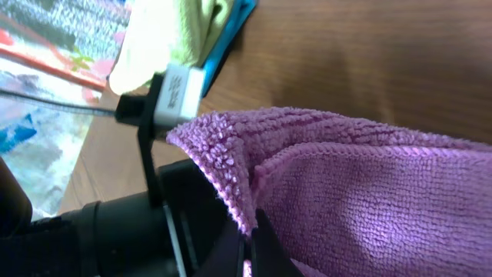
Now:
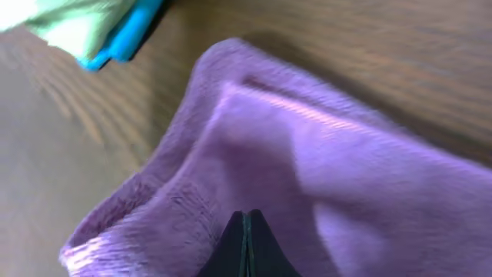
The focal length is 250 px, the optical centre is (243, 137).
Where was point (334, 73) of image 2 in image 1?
[331, 84]
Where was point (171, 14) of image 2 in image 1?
[228, 63]
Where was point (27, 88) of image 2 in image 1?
hidden
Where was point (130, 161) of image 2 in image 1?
hidden
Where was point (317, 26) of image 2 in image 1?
[319, 55]
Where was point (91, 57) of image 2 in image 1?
hidden
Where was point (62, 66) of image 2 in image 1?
hidden
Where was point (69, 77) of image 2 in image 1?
hidden
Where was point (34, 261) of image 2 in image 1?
hidden
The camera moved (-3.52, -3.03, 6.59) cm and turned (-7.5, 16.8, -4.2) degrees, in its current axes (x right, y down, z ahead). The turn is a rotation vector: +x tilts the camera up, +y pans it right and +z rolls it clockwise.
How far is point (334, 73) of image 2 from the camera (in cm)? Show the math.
Match in image 1: (331, 84)
Lens distortion: small
Without the rotation = (331, 84) rotated by (7.5, -16.8, 4.2) degrees = (261, 57)
Parallax in x = 261 - 334 = -73 px
Pixels from centre = 261 - 243 = 18 px
Depth = (focal length * move right - pixels from centre * move ahead) / parallax = (250 * (-3.52) - 18 * 6.59) / (-73) = (-880 - 118.62) / (-73) = -998.62 / (-73) = 13.7 cm
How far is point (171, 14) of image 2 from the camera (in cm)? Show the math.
Match in image 1: (228, 63)
Lens distortion: small
Without the rotation = (228, 63) rotated by (7.5, -16.8, 4.2) degrees = (156, 16)
Parallax in x = 156 - 171 = -15 px
Pixels from centre = 156 - 243 = -87 px
Depth = (focal length * move right - pixels from centre * move ahead) / parallax = (250 * (-3.52) - (-87) * 6.59) / (-15) = (-880 - (-573.33)) / (-15) = -306.67 / (-15) = 20.4 cm
